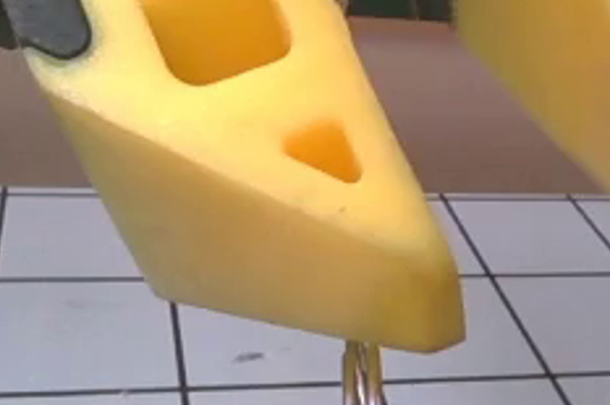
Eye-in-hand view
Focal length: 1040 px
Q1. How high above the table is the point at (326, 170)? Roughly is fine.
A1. 0.30 m

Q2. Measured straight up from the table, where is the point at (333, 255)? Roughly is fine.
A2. 0.30 m

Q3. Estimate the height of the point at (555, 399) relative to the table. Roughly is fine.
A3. 0.00 m

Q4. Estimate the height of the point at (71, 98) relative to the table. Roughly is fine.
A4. 0.30 m

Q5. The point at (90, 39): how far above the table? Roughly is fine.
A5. 0.31 m

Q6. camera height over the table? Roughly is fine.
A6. 0.34 m

